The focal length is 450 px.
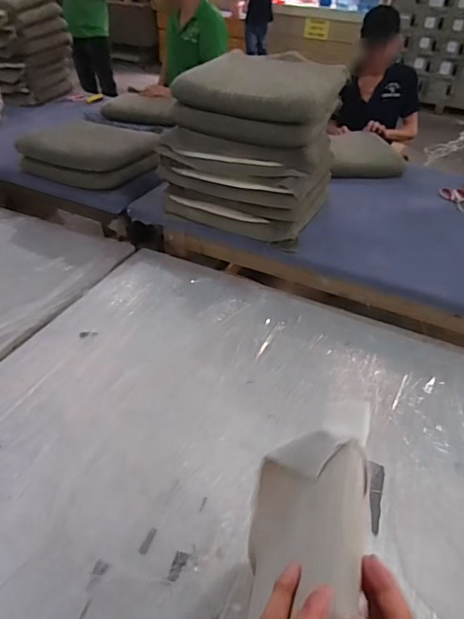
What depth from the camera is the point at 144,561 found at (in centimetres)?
82.1

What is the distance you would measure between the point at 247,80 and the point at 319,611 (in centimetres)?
122.4

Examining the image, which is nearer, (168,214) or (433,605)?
(433,605)

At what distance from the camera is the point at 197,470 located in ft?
3.150

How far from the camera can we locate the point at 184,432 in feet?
3.392

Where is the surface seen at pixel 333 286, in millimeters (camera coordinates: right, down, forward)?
(325, -74, 1460)

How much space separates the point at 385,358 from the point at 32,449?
0.896 meters

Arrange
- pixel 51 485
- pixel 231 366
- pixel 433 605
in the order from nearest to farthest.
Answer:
pixel 433 605
pixel 51 485
pixel 231 366

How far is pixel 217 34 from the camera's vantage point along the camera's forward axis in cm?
237.6

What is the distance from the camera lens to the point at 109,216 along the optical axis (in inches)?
64.07

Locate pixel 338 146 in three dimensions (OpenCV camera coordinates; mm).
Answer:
(407, -625, 1738)

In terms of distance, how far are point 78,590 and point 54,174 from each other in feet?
4.530

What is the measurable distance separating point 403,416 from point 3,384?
0.969 m

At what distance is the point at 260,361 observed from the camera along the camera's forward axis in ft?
3.996

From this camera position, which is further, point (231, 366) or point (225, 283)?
point (225, 283)

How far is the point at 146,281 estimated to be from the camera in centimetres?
144.8

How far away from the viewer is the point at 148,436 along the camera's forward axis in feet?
3.330

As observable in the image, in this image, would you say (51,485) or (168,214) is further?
(168,214)

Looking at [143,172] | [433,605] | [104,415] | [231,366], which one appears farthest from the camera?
[143,172]

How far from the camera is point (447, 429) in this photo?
1.049 meters

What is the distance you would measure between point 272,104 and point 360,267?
58.0 cm

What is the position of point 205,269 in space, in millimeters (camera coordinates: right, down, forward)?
(-91, -139, 1564)

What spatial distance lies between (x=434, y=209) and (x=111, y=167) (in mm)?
1197
